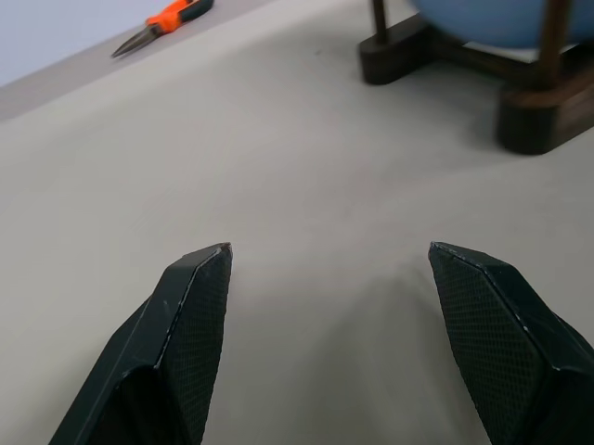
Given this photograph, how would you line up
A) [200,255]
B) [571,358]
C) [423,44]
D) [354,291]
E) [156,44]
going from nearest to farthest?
[571,358] → [200,255] → [354,291] → [423,44] → [156,44]

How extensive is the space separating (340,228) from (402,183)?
0.107 feet

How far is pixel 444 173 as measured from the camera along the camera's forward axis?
0.143m

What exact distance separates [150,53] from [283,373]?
1.408 feet

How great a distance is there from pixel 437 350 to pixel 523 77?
4.31 inches

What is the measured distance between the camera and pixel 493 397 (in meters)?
0.070

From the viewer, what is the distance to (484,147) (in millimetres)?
149

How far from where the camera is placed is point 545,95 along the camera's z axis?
5.22 inches

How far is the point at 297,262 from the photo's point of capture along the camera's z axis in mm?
127

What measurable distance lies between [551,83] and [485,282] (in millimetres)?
102

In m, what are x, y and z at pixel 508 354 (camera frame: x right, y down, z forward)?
(0.038, 0.024, 0.065)

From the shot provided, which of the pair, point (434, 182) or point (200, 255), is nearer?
point (200, 255)

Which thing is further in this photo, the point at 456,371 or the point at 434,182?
the point at 434,182

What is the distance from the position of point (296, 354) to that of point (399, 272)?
4.1cm

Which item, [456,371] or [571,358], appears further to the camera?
[456,371]

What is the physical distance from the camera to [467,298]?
3.19 inches

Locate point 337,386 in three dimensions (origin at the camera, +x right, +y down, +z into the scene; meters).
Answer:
(0.010, 0.042, 0.094)

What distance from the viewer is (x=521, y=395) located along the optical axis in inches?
2.44

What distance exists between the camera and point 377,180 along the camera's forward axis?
14.9 centimetres

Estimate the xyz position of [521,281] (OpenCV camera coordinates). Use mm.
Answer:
(44, 11, 71)

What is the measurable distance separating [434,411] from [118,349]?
0.070m

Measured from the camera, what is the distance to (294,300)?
0.381 feet

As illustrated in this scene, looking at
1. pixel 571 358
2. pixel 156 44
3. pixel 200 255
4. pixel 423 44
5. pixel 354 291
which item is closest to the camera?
pixel 571 358
